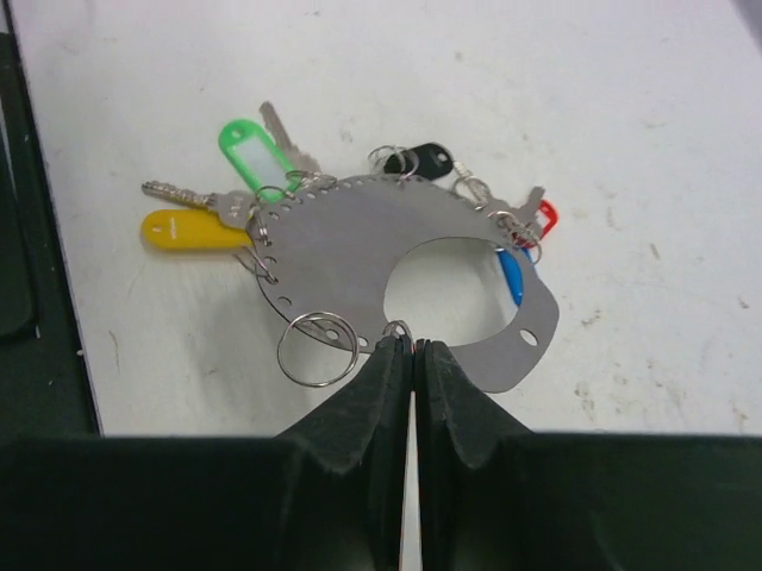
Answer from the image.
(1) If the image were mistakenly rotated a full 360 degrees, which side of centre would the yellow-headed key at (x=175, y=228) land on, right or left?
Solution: left
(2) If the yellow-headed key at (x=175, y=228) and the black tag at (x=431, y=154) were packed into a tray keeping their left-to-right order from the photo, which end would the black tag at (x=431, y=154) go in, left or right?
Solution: right
